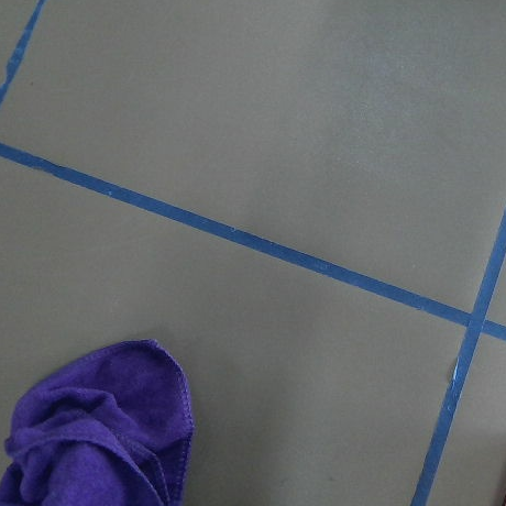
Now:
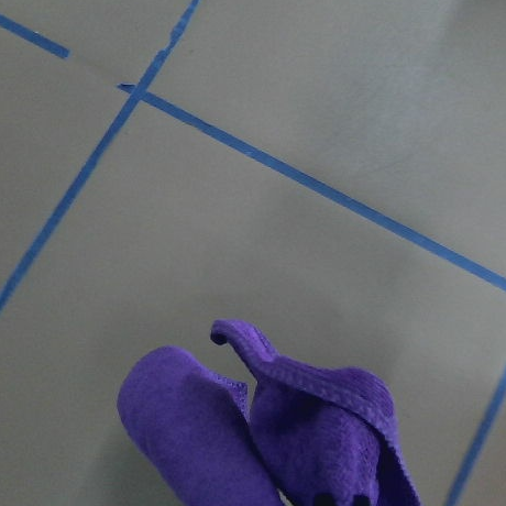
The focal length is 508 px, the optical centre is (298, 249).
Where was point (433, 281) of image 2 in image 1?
[345, 314]
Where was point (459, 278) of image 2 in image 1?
[375, 307]
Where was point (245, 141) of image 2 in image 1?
[106, 180]
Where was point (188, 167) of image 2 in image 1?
[42, 221]
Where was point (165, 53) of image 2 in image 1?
[2, 90]
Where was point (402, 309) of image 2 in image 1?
[310, 353]
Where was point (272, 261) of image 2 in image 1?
[150, 317]
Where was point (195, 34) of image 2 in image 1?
[35, 63]
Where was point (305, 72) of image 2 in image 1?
[167, 88]
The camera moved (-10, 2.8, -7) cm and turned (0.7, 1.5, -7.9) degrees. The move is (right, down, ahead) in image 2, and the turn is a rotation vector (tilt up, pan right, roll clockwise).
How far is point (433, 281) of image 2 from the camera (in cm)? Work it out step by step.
Same point in image 1: (345, 314)
Lens distortion: small
Corrected for the turn = (345, 314) rotated by (-0.7, -1.5, 7.9) degrees = (322, 325)
Parallax in x = 322 - 433 = -111 px
Pixels from centre = 322 - 298 = 24 px
Depth = (focal length * move right - pixels from centre * move ahead) / parallax = (508 * (-10) - 24 * (-7)) / (-111) = (-5080 - (-168)) / (-111) = -4912 / (-111) = 44.3 cm
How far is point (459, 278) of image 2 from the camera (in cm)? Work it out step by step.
Same point in image 1: (375, 307)
Lens distortion: small
Corrected for the turn = (375, 307) rotated by (-0.7, -1.5, 7.9) degrees = (352, 322)
Parallax in x = 352 - 459 = -107 px
Pixels from centre = 352 - 298 = 54 px
Depth = (focal length * move right - pixels from centre * move ahead) / parallax = (508 * (-10) - 54 * (-7)) / (-107) = (-5080 - (-378)) / (-107) = -4702 / (-107) = 43.9 cm
